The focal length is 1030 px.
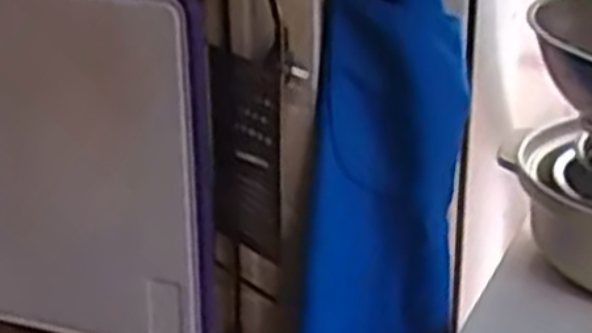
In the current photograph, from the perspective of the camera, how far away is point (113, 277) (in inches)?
39.57

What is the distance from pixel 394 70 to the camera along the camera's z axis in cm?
84.7

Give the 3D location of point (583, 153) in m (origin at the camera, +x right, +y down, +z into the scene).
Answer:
(0.277, -0.013, 0.996)

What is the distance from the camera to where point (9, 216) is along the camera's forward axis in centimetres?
104.1

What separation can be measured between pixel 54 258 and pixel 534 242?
0.474 metres

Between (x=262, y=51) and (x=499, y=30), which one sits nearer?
(x=262, y=51)

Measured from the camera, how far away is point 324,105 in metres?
0.894

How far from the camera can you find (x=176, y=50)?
90.1 centimetres

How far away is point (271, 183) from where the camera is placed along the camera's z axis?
90.5 centimetres

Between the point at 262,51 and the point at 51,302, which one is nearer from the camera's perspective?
the point at 262,51

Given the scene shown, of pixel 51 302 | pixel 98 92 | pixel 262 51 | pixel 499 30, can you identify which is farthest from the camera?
pixel 499 30

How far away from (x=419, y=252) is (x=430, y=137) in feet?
0.379

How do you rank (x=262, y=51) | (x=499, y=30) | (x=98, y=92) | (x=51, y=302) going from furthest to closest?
1. (x=499, y=30)
2. (x=51, y=302)
3. (x=98, y=92)
4. (x=262, y=51)

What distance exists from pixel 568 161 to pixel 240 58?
36.5cm

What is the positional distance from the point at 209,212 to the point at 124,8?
0.196m

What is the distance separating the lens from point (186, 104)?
3.008 ft

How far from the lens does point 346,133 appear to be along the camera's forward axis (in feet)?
2.932

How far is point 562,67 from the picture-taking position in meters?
0.890

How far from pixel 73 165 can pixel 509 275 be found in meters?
0.438

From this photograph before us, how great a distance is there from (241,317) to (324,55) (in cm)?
28.8

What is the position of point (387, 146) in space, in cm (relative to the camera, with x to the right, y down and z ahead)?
(7.8, -1.7, 88.6)

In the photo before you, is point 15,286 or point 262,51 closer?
point 262,51

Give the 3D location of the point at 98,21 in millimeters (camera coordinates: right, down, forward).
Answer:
(-176, -129, 930)
